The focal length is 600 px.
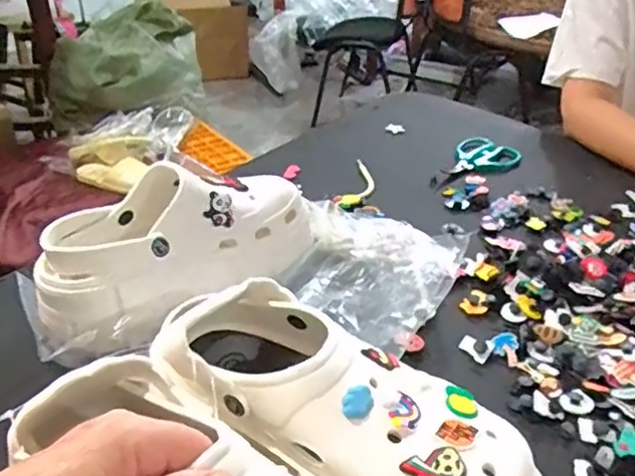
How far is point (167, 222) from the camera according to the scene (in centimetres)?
49.6

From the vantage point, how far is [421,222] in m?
0.696

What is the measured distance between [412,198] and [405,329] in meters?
0.265

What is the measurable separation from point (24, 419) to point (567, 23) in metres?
0.921

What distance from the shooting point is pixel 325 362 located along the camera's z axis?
0.344 meters

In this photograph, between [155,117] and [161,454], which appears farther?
[155,117]

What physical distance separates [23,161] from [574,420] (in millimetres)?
1535

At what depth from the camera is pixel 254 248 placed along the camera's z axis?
54.0cm

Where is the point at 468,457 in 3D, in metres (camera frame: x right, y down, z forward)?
(0.080, 0.117, 0.321)

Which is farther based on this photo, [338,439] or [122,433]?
[338,439]

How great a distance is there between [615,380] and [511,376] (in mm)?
81

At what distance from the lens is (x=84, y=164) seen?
1506 millimetres

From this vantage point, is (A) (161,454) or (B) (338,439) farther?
(B) (338,439)

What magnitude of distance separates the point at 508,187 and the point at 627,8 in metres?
0.356

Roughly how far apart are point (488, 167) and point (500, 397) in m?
0.414

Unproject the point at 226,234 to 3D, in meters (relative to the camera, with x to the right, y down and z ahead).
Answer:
(-0.079, -0.003, 0.522)

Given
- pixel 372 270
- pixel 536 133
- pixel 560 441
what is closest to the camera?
pixel 560 441

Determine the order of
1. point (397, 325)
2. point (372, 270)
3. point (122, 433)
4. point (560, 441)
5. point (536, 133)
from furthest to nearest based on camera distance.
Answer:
point (536, 133), point (372, 270), point (397, 325), point (560, 441), point (122, 433)

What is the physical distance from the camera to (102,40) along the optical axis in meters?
1.716

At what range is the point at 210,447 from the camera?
283mm

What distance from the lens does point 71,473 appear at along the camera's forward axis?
0.241 m

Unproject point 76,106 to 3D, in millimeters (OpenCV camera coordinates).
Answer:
(-656, -358, 1645)

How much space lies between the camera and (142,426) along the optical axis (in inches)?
10.49
